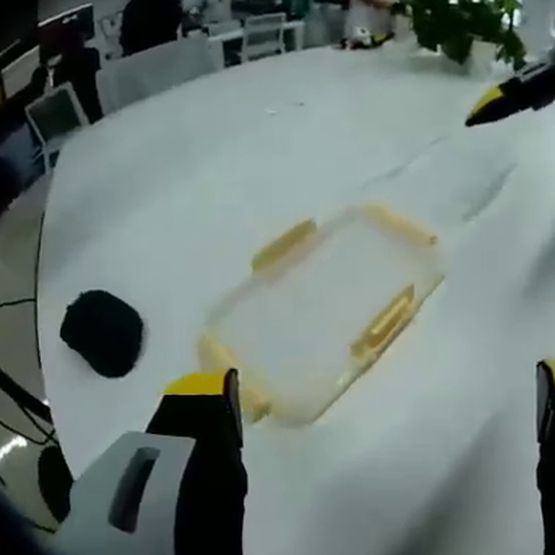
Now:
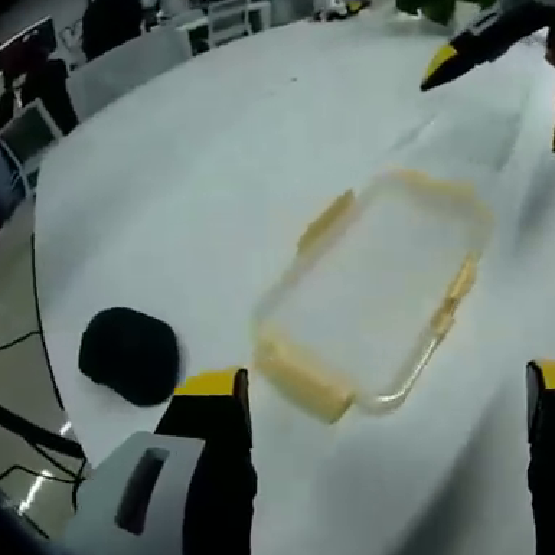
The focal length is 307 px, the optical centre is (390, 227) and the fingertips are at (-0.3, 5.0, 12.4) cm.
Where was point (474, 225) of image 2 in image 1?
[428, 266]
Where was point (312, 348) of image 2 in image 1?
[248, 355]
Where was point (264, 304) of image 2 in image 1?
[218, 309]
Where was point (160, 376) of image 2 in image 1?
[123, 354]
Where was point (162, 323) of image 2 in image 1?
[133, 311]
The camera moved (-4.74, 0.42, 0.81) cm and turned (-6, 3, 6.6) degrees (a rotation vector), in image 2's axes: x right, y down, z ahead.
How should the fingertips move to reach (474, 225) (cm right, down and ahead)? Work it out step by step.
Same point in image 1: (428, 266)
Lens distortion: small
With the camera's turn undone = (428, 266) rotated by (6, -3, -6.6) degrees = (414, 230)
Parallax in x = 414 − 474 = -60 px
Pixels from centre = 414 − 390 = 24 px
Depth = (focal length × move right − pixels from centre × move ahead) ÷ parallax = (307 × (-4.74) − 24 × 0.81) ÷ (-60) = (-1455.18 − 19.44) ÷ (-60) = -1474.62 ÷ (-60) = 24.6 cm
Right of the camera ≈ 7.0 cm
Down from the camera ≈ -0.2 cm
Offset = (right, down, depth) − fingertips = (7.0, -0.2, 24.6) − (-0.3, 5.0, 12.4) = (7.3, -5.2, 12.2) cm
Would the fingertips close on that exact spot? no
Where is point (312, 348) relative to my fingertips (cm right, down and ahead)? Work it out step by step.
Same point in image 1: (248, 355)
Lens distortion: too large to triangulate
Estimated depth ≈ 17.3 cm
Right of the camera ≈ -4.7 cm
Down from the camera ≈ 7.4 cm
Offset = (right, down, depth) − fingertips = (-4.7, 7.4, 17.3) − (-0.3, 5.0, 12.4) = (-4.4, 2.4, 4.9) cm
Would the fingertips close on that exact spot? no
